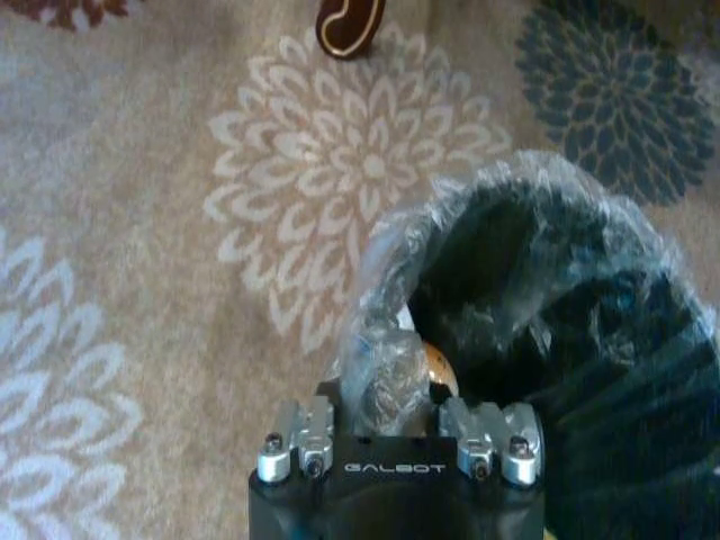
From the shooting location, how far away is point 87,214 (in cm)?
46.3

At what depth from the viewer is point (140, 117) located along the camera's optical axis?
0.517 m

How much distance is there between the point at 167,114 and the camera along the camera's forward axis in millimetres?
525

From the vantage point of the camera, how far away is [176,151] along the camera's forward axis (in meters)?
0.510

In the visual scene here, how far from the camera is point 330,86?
1.922 feet

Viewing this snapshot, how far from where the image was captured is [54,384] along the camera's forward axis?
15.70 inches

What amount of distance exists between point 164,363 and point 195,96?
11.86 inches

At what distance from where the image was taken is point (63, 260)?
1.445ft

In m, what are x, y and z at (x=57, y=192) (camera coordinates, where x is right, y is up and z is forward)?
(-0.392, 0.076, 0.465)

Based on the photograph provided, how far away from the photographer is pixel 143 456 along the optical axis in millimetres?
391

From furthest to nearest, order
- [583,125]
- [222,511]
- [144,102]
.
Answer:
[583,125] > [144,102] > [222,511]

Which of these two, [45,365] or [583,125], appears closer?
[45,365]

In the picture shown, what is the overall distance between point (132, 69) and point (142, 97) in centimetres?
4.3

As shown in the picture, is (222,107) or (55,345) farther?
(222,107)

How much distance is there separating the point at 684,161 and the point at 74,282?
96.1 cm

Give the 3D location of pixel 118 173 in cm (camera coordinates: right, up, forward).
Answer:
(-32.8, 9.9, 48.6)

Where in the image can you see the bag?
[393, 303]

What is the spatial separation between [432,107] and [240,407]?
1.478 ft
